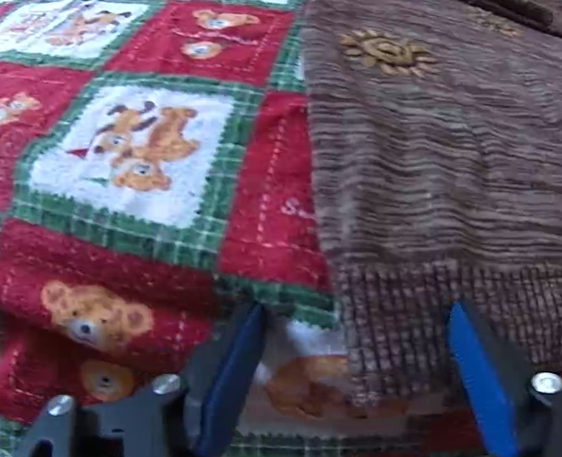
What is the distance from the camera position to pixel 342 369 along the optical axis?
0.349 ft

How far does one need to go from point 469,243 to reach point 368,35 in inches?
5.37

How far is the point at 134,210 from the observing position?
120 mm

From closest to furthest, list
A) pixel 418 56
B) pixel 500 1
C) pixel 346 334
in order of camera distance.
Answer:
pixel 346 334 < pixel 418 56 < pixel 500 1

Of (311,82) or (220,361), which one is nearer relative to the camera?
(220,361)

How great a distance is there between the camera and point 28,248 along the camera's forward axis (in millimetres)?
113

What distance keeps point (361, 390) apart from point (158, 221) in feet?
0.257

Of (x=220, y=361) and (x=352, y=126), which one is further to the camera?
(x=352, y=126)

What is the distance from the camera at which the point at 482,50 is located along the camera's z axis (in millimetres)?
204

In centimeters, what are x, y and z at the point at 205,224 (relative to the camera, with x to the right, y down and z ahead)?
(-2.4, -0.1, 11.9)

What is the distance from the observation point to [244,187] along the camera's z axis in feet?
0.422

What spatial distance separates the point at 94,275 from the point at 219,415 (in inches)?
2.46

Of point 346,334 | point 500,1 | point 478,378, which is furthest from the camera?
point 500,1

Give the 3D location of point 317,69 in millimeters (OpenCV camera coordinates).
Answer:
(14, -72, 166)

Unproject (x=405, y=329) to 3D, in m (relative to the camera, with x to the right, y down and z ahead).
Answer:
(0.034, 0.029, 0.103)

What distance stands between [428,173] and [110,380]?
0.136 meters

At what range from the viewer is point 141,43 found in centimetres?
18.0

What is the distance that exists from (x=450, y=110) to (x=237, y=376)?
0.141 meters

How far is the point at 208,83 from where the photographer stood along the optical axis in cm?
16.1

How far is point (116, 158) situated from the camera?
0.133 m

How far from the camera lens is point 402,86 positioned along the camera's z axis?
164mm

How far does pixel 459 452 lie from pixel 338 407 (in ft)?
0.246

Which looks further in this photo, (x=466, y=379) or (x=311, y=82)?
(x=311, y=82)
